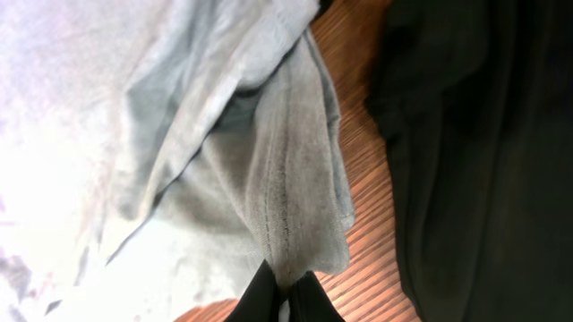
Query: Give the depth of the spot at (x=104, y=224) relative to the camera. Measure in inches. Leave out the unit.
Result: 9.0
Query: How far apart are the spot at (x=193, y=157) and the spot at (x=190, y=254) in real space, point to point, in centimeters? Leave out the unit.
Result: 7.7
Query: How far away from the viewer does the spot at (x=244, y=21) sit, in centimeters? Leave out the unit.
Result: 16.3
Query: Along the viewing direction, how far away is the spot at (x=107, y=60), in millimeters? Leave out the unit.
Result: 188
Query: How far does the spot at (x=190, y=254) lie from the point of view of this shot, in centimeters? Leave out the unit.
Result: 21.8
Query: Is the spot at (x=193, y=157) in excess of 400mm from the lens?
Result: no
